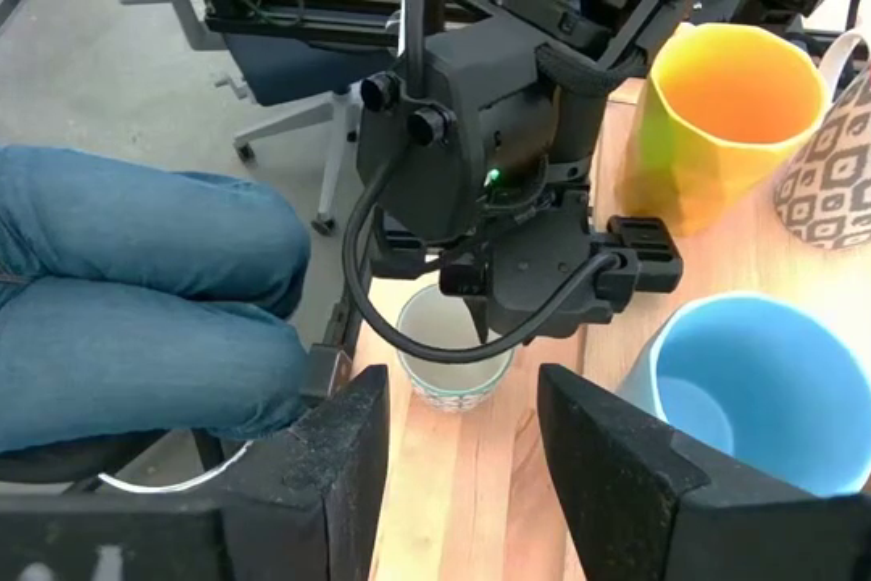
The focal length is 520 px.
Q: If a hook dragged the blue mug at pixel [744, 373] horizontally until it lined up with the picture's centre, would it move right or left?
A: Left
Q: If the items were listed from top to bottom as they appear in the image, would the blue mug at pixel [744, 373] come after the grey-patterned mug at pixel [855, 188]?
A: Yes
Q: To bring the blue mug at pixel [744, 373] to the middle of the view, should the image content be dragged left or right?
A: Left
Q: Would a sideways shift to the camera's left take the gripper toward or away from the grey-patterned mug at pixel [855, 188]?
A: Away from
